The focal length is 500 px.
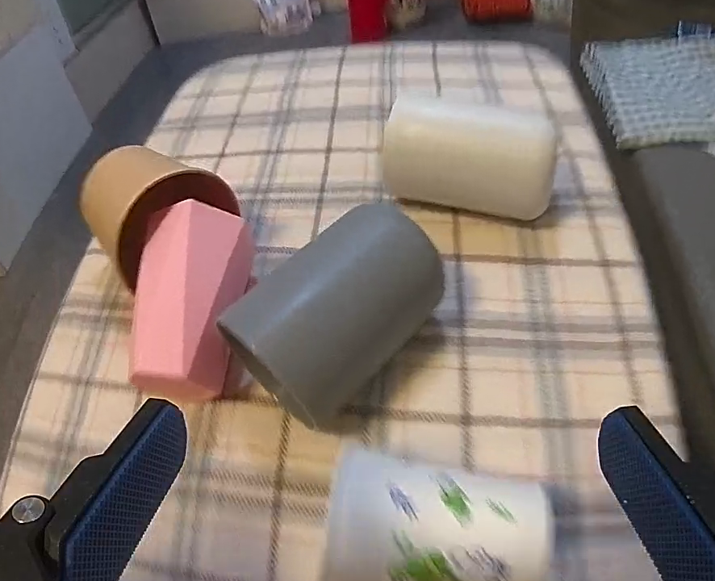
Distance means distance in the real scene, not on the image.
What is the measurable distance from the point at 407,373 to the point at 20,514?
0.703 ft

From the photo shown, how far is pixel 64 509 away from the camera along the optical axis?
68mm

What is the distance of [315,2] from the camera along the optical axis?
1.693 metres

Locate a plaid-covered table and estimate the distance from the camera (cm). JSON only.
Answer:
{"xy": [515, 366], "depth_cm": 25.4}

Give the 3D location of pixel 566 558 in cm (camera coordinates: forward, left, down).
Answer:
(19.1, -9.3, 12.5)

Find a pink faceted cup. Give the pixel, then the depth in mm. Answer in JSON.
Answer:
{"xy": [184, 307], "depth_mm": 238}

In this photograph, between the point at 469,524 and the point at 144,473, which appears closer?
the point at 144,473

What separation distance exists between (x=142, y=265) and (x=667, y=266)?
59.7cm

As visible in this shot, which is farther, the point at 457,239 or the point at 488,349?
the point at 457,239

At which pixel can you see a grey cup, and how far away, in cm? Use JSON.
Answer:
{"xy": [336, 313], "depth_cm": 21.5}

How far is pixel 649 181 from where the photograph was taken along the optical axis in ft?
1.989

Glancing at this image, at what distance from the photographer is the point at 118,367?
11.15 inches

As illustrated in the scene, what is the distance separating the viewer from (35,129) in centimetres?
115.9

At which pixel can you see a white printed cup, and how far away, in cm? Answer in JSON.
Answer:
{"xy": [439, 526], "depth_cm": 15.8}

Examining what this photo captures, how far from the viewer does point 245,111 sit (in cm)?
42.8

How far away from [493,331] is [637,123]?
0.591 m

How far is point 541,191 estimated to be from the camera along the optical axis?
27.2cm

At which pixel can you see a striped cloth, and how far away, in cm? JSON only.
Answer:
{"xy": [711, 92], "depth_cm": 64.2}

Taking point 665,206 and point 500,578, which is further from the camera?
point 665,206

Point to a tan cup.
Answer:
(145, 204)

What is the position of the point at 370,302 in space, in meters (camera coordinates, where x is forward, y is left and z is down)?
(0.222, -0.006, 0.005)

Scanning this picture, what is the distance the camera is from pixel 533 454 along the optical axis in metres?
0.225

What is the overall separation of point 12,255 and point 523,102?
1319mm
